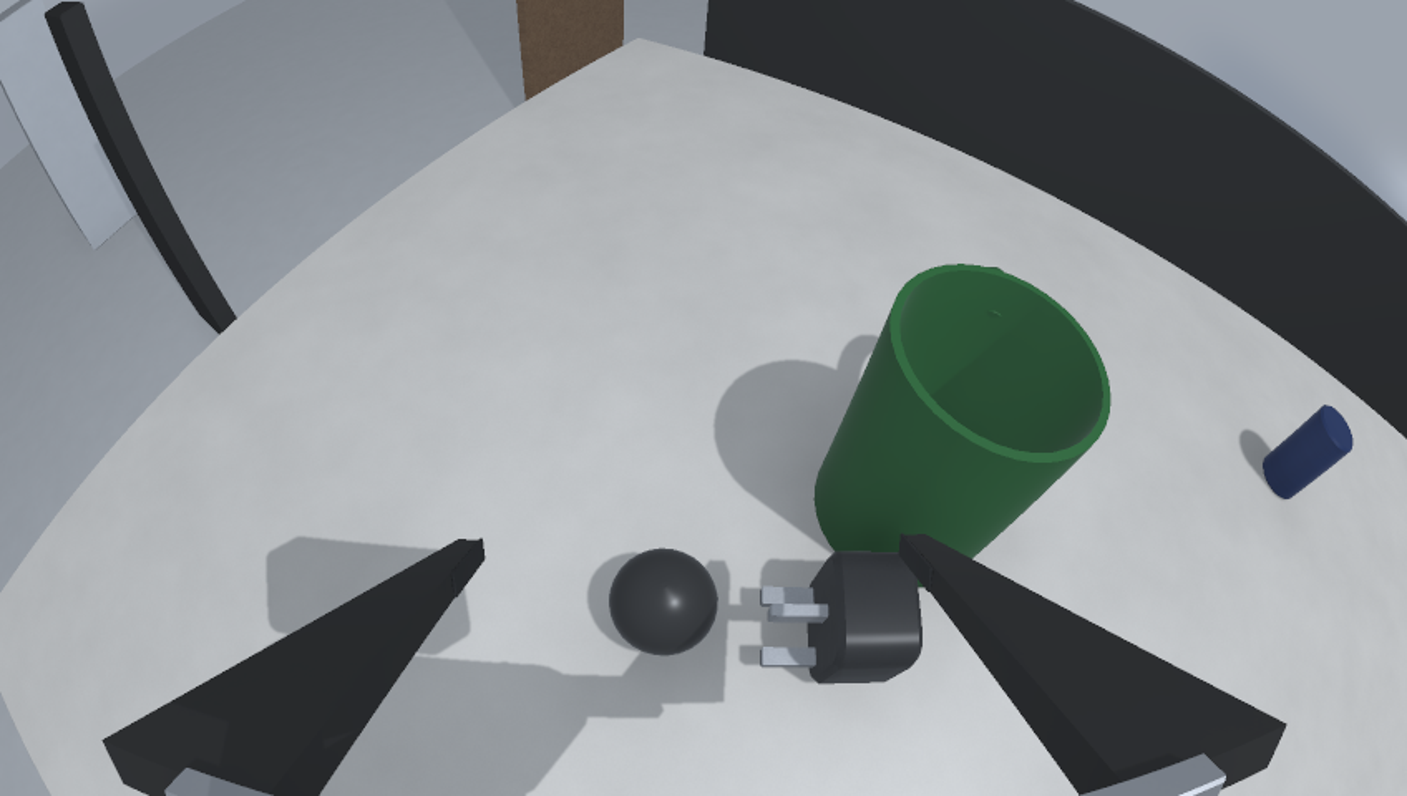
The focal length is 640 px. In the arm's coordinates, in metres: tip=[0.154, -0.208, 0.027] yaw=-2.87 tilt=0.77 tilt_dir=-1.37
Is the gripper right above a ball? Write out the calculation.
Ball: pixel (662, 602)
Where the gripper would land if it went straight down: (681, 615)
Gap right in the image: about -0.005 m
Gap up in the image: about 0.004 m
Image right, in the arm's axes = (cos(yaw), sin(yaw)) = (cos(-2.87), sin(-2.87)) = (-0.963, -0.268)
Image up, in the arm's axes = (-sin(yaw), cos(yaw)) = (0.268, -0.963)
Move = gap right * image right + gap up * image up = -0.005 * (-0.963, -0.268) + 0.004 * (0.268, -0.963) = (0.006, -0.003) m
Goal = tip + move = (0.154, -0.208) + (0.006, -0.003) = (0.160, -0.211) m
Distance to move = sqrt(0.006^2 + (-0.003)^2) = 0.007 m
Lined up (within 0.02 m)? 0.007 < 0.02, so yes
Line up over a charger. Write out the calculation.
Charger: pixel (850, 619)
Where the gripper would land if it went straight down: (681, 615)
Gap right in the image: about 0.050 m
Gap up in the image: about -0.006 m
Image right, in the arm's axes = (cos(yaw), sin(yaw)) = (cos(-2.87), sin(-2.87)) = (-0.963, -0.268)
Image up, in the arm's axes = (-sin(yaw), cos(yaw)) = (0.268, -0.963)
Move = gap right * image right + gap up * image up = 0.050 * (-0.963, -0.268) + (-0.006) * (0.268, -0.963) = (-0.050, -0.008) m
Goal = tip + move = (0.154, -0.208) + (-0.050, -0.008) = (0.104, -0.216) m
Distance to move = sqrt((-0.050)^2 + (-0.008)^2) = 0.051 m
Lined up to begin with (within 0.02 m)? 0.051 >= 0.02, so no
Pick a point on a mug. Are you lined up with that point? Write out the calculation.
Mug: pixel (989, 387)
Where the gripper would land if it went straight down: (681, 615)
Gap right in the image: about 0.117 m
Gap up in the image: about 0.078 m
Image right, in the arm's axes = (cos(yaw), sin(yaw)) = (cos(-2.87), sin(-2.87)) = (-0.963, -0.268)
Image up, in the arm's axes = (-sin(yaw), cos(yaw)) = (0.268, -0.963)
Move = gap right * image right + gap up * image up = 0.117 * (-0.963, -0.268) + 0.078 * (0.268, -0.963) = (-0.092, -0.106) m
Goal = tip + move = (0.154, -0.208) + (-0.092, -0.106) = (0.062, -0.314) m
Distance to move = sqrt((-0.092)^2 + (-0.106)^2) = 0.140 m
Lined up (within 0.02 m)? 0.140 >= 0.02, so no
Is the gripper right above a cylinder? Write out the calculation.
Cylinder: pixel (1308, 453)
Where the gripper would land if it went straight down: (681, 615)
Gap right in the image: about 0.344 m
Gap up in the image: about 0.051 m
Image right, in the arm's axes = (cos(yaw), sin(yaw)) = (cos(-2.87), sin(-2.87)) = (-0.963, -0.268)
Image up, in the arm's axes = (-sin(yaw), cos(yaw)) = (0.268, -0.963)
Move = gap right * image right + gap up * image up = 0.344 * (-0.963, -0.268) + 0.051 * (0.268, -0.963) = (-0.318, -0.141) m
Goal = tip + move = (0.154, -0.208) + (-0.318, -0.141) = (-0.164, -0.349) m
Distance to move = sqrt((-0.318)^2 + (-0.141)^2) = 0.348 m
Lined up (within 0.02 m)? 0.348 >= 0.02, so no
